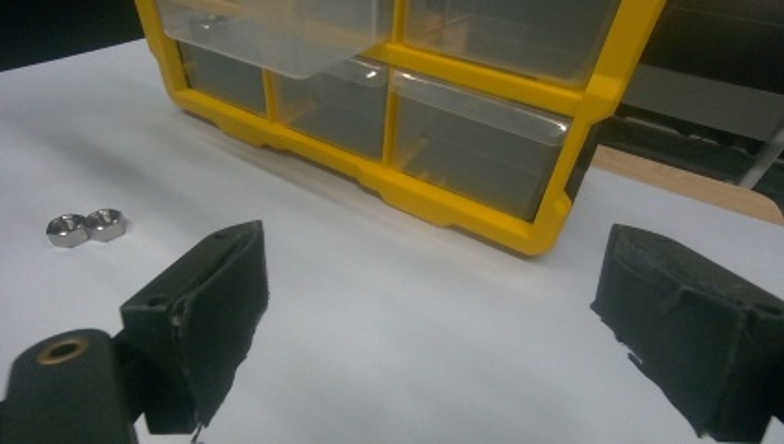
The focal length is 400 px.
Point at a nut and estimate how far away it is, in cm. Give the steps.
Pixel: (67, 230)
Edges: (67, 215), (67, 246)
Apparent span = 246 - 215 = 31 px
True span ~ 2.2 cm
Distance = focal length * true span / apparent span = 400 * 2.2 / 31 = 28.4 cm
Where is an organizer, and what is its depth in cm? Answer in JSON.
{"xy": [444, 97], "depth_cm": 25.2}
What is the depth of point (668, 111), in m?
1.501
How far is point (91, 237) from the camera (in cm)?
27.4
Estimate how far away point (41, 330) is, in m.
0.221
